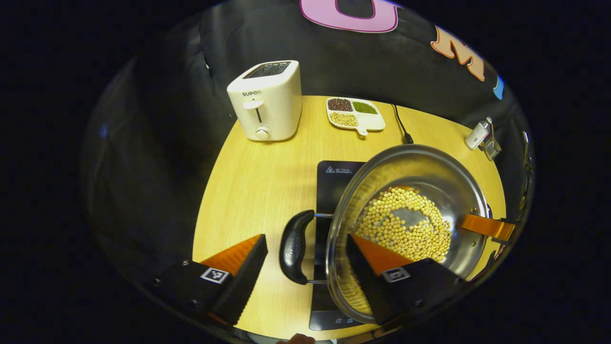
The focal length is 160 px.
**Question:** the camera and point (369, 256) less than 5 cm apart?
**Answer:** No

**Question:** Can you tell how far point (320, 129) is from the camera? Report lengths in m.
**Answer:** 0.373 m

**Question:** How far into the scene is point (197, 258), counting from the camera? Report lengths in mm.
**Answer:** 221 mm

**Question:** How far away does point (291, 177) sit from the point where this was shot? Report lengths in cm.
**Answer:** 31.0 cm

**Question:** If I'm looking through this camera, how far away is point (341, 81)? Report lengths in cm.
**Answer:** 38.5 cm

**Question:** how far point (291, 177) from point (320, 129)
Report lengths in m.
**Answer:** 0.165 m

